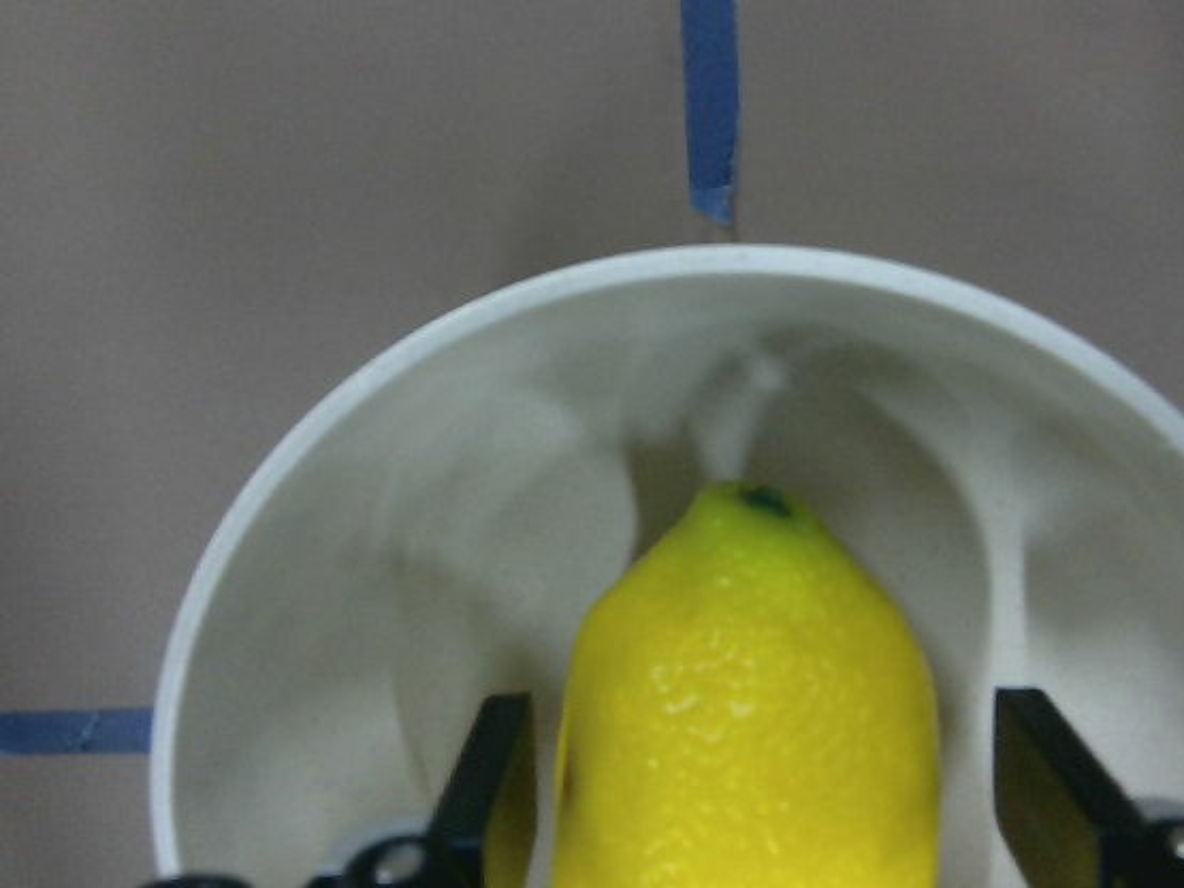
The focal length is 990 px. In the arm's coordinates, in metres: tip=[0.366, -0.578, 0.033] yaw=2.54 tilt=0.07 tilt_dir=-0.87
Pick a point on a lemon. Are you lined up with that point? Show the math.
Lemon: pixel (752, 726)
Where the gripper would land: (760, 733)
Error right in the picture ≈ -0.001 m
Error up in the picture ≈ 0.012 m
Picture right, in the arm's axes = (cos(yaw), sin(yaw)) = (cos(2.54), sin(2.54)) = (-0.824, 0.566)
Picture up, in the arm's axes = (-sin(yaw), cos(yaw)) = (-0.566, -0.824)
Move = error right * picture right + error up * picture up = -0.001 * (-0.824, 0.566) + 0.012 * (-0.566, -0.824) = (-0.006, -0.010) m
Target = tip + move = (0.366, -0.578) + (-0.006, -0.010) = (0.360, -0.588) m
Distance to move = sqrt((-0.006)^2 + (-0.010)^2) = 0.012 m
Lined up (within 0.02 m)? 0.012 < 0.02, so yes
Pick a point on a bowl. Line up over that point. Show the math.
Bowl: pixel (410, 562)
Where the gripper would land: (760, 733)
Error right in the picture ≈ -0.058 m
Error up in the picture ≈ 0.027 m
Picture right, in the arm's axes = (cos(yaw), sin(yaw)) = (cos(2.54), sin(2.54)) = (-0.824, 0.566)
Picture up, in the arm's axes = (-sin(yaw), cos(yaw)) = (-0.566, -0.824)
Move = error right * picture right + error up * picture up = -0.058 * (-0.824, 0.566) + 0.027 * (-0.566, -0.824) = (0.033, -0.055) m
Target = tip + move = (0.366, -0.578) + (0.033, -0.055) = (0.399, -0.633) m
Distance to move = sqrt(0.033^2 + (-0.055)^2) = 0.064 m
Lined up before moving (within 0.02 m)? 0.064 >= 0.02, so no
